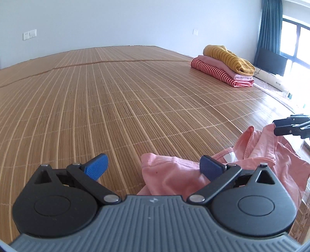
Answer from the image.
What's the camera's distance to the crumpled pink shirt near x=174, y=174? 14.0 cm
Does point x=188, y=47 or the bamboo mat near x=116, y=97 sit farther from the camera? point x=188, y=47
How far off is point x=159, y=118 from whoever took this picture? 27.2 cm
